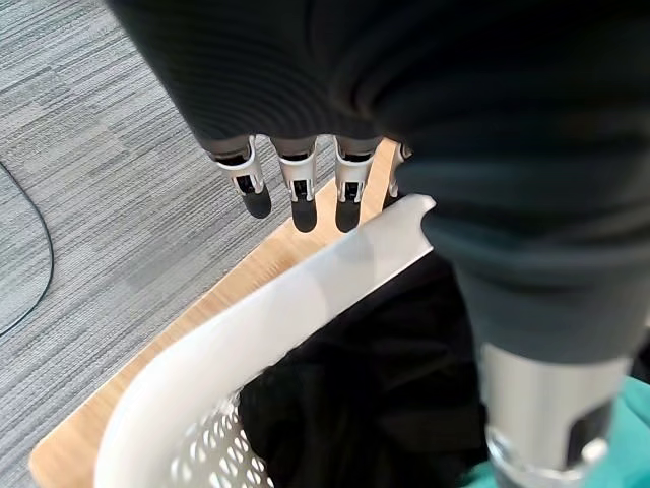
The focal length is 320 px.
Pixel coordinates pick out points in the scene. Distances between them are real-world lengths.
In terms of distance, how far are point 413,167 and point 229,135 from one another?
5.4cm

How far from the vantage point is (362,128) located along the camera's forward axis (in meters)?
0.078

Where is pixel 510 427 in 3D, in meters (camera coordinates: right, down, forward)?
(0.037, 0.034, 0.067)

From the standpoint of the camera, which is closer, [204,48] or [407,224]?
[204,48]

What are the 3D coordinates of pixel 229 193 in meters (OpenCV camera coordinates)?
(-0.266, -0.179, 0.821)

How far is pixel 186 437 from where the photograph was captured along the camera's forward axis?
0.355ft

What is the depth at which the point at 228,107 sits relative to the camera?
0.243 feet

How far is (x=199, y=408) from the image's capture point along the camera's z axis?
10.1 cm

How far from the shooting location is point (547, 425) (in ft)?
0.203

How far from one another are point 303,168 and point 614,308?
12.7cm

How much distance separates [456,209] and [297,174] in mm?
111

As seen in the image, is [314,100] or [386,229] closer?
[314,100]

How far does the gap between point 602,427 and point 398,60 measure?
0.248 ft

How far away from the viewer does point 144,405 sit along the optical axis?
98 mm

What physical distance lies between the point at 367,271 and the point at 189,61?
8.7 cm

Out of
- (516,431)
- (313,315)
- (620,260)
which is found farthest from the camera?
(313,315)

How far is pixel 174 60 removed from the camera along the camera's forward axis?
63 millimetres

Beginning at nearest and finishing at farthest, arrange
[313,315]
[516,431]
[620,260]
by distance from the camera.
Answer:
[620,260], [516,431], [313,315]

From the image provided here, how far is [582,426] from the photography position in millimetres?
59

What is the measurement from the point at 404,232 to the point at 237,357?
7.6 cm

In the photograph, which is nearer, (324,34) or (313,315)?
(324,34)

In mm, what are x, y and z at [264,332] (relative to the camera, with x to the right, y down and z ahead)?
(-24, 24, 111)

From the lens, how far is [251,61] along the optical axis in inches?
2.37
